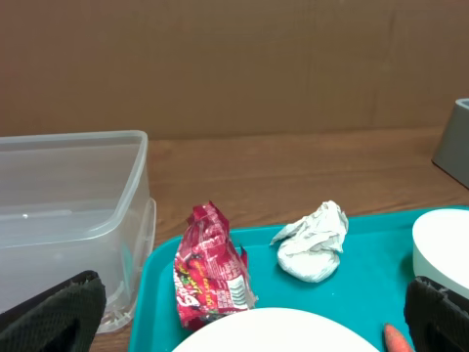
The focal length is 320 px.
what's the side-to-side gap from the fingers to the large round white plate at (265, 329) Answer: 0.8cm to the right
Please estimate the fingertips' distance from the small orange carrot at (390, 333). Answer: About 20.2cm
What is the forward (approach-axis) distance from the jaw tips to the large round white plate at (265, 329)? Answer: About 9.6cm
How do I reposition the tool tip sideways and up or down so it's aimed at the red wrapper at (214, 294)? Answer: 3.4cm to the left, 13.2cm down
tell me up or down in the wrist image to point at the large round white plate at (265, 329) Answer: Down
Find the depth of the red wrapper at (214, 294). Answer: About 26.4cm
